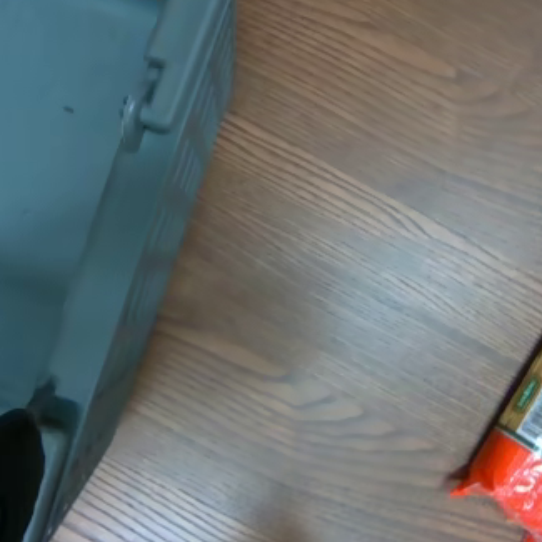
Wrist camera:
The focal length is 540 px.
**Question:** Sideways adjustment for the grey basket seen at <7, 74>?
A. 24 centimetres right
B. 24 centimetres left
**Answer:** B

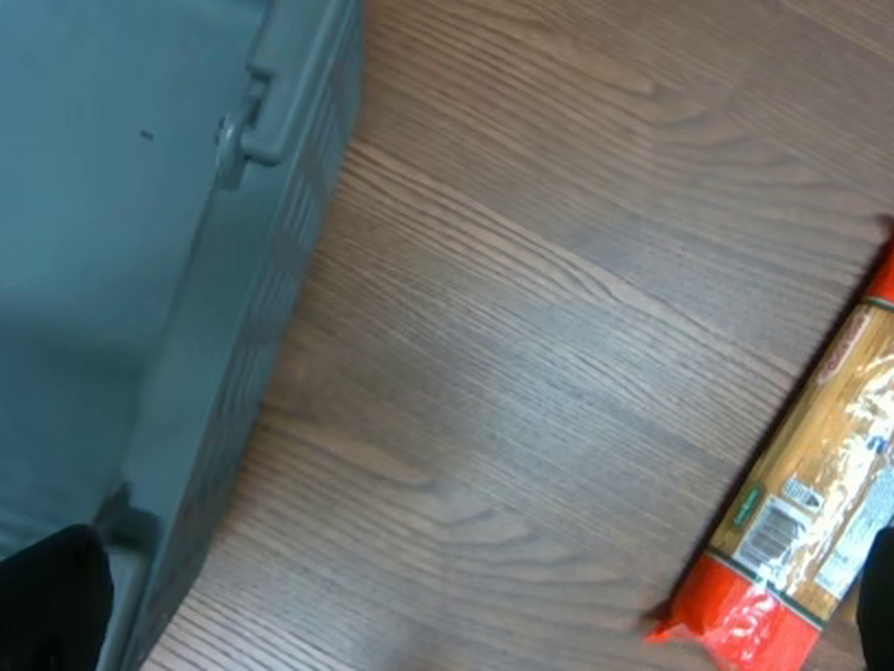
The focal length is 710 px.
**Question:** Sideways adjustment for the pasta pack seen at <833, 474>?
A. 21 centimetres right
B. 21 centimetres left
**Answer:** A

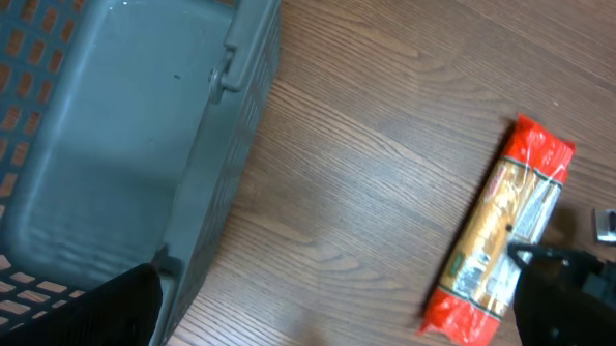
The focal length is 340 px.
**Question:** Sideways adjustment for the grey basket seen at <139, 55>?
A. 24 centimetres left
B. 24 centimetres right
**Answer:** A

